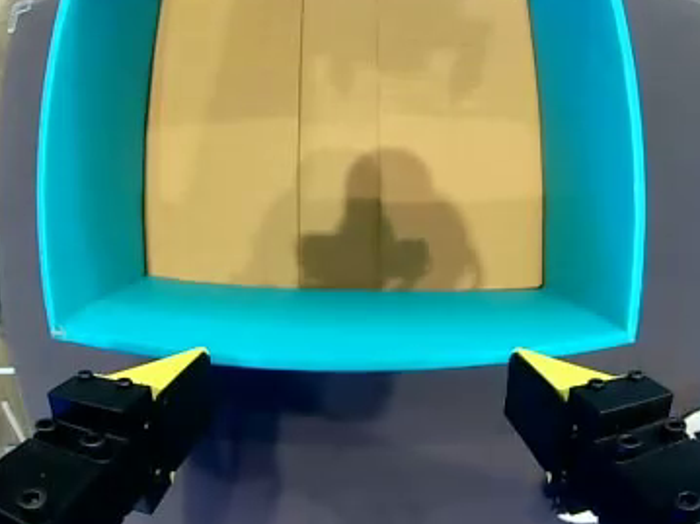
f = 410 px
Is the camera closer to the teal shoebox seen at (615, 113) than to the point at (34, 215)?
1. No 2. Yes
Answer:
2. Yes
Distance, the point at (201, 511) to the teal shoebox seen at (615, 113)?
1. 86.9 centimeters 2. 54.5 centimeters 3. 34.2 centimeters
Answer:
2. 54.5 centimeters
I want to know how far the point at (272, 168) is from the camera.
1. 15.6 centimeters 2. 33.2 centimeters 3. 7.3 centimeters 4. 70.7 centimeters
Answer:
2. 33.2 centimeters
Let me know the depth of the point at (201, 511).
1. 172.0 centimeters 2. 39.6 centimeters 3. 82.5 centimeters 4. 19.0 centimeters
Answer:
2. 39.6 centimeters
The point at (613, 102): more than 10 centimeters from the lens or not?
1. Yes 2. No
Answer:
1. Yes
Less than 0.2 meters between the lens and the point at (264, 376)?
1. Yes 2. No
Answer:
2. No
